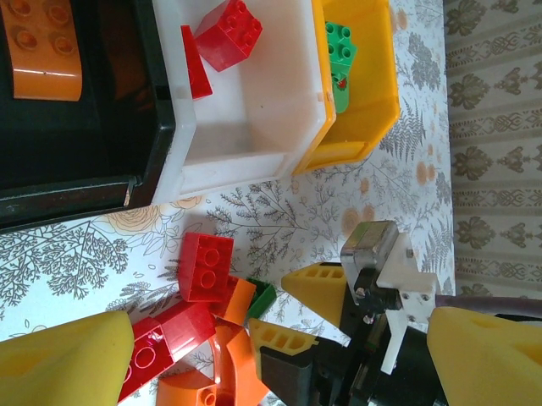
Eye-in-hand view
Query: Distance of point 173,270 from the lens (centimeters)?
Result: 24.4 centimeters.
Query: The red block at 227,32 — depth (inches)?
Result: 9.0 inches.
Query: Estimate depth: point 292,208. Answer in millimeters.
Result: 331 millimeters.
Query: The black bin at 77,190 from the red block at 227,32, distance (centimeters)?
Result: 14.6 centimeters.
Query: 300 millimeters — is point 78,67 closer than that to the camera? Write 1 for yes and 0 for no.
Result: 1
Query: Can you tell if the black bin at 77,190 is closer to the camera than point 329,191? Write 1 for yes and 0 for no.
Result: 1
